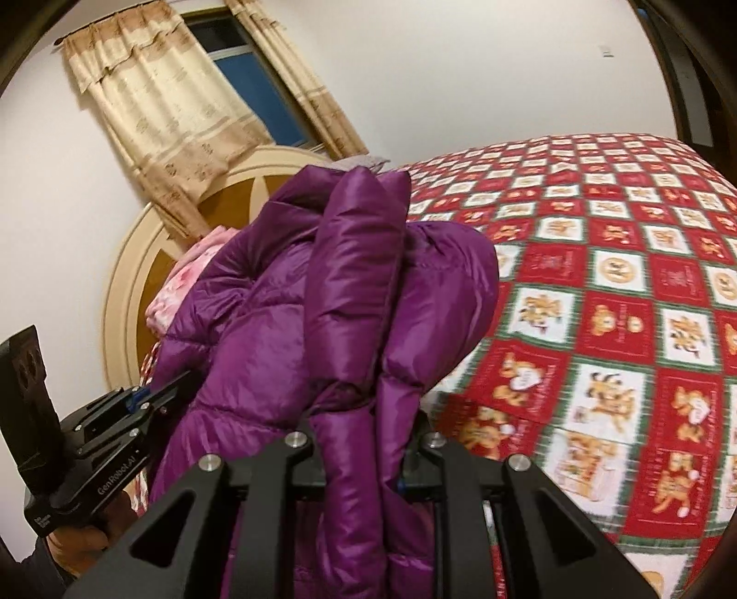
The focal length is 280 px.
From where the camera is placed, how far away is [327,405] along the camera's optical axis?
0.298ft

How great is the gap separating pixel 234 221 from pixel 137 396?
1338 millimetres

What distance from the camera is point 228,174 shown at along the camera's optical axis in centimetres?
120.6

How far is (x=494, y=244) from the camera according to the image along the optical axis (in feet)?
1.313

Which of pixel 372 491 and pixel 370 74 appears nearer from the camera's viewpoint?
pixel 372 491

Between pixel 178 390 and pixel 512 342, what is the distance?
30.1 centimetres

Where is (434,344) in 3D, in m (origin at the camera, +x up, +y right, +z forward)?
(-0.011, 0.027, 0.099)

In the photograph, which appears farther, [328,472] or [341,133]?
[341,133]

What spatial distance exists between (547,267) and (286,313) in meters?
0.335

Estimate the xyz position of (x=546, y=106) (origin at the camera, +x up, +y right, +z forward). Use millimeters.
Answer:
(1370, 1231, 1159)

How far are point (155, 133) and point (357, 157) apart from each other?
3.721ft

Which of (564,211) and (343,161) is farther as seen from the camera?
(343,161)

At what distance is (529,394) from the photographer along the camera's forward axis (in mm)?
211

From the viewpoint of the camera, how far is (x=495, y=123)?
146.6 centimetres

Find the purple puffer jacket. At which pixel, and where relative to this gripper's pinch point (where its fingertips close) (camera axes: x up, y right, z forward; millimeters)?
[350, 295], offset (43, -4, -28)

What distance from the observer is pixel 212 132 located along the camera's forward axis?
3.564 ft

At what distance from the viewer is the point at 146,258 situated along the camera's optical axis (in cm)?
97.6

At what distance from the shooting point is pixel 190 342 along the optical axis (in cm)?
17.8
